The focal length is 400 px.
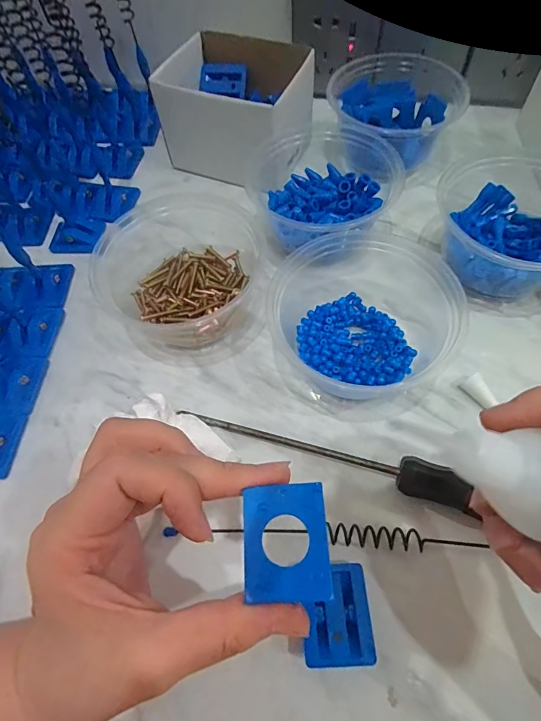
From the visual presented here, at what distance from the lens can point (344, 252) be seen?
1.072ft

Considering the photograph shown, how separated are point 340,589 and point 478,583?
0.078m

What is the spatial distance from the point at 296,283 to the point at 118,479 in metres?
0.220

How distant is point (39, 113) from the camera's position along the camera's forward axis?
410 mm

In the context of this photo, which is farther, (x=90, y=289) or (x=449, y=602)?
(x=90, y=289)

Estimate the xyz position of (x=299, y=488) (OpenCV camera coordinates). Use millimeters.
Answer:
(12, 51, 161)

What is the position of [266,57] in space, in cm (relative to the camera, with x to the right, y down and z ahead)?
(-0.4, -28.6, 37.7)

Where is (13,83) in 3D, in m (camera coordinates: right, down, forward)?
(-0.261, -0.281, 0.406)

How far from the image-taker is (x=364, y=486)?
0.250 metres

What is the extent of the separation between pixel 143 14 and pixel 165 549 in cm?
47.0

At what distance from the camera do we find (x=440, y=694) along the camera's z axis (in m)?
0.200

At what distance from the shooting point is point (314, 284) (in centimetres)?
32.2

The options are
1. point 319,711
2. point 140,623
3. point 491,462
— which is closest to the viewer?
point 491,462

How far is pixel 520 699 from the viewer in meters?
0.198

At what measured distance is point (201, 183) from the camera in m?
0.394

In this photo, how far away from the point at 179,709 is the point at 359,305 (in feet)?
0.863

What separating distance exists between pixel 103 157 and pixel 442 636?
1.521 feet

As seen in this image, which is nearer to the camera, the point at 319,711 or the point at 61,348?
the point at 319,711

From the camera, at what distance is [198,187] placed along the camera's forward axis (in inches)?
15.37

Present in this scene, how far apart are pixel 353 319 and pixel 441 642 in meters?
0.199

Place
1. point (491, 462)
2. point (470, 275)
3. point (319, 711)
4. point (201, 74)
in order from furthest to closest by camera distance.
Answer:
point (201, 74)
point (470, 275)
point (319, 711)
point (491, 462)

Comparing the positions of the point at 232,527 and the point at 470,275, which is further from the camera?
the point at 470,275

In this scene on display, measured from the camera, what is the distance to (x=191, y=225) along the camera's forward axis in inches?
14.45
